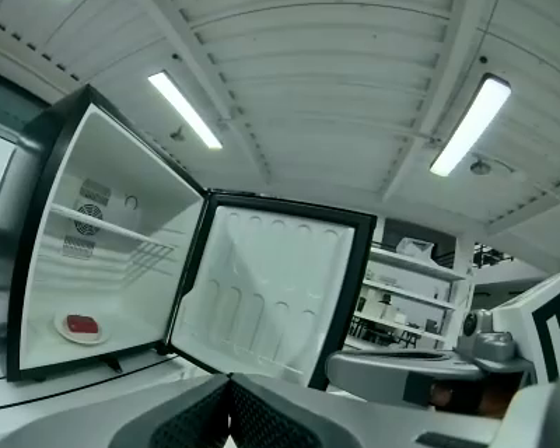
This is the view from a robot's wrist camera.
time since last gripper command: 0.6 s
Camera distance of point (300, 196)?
Approximately 414 cm.
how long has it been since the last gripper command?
0.6 seconds
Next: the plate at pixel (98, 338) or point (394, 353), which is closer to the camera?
Point (394, 353).
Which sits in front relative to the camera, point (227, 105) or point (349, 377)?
Point (349, 377).
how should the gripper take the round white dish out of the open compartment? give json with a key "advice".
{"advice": "grip it by the rim and keep it level so what's on it doesn't slide off"}
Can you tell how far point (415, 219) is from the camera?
Approximately 374 cm.
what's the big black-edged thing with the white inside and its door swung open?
it's a small fridge with its door open.
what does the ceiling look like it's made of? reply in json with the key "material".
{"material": "corrugated metal"}
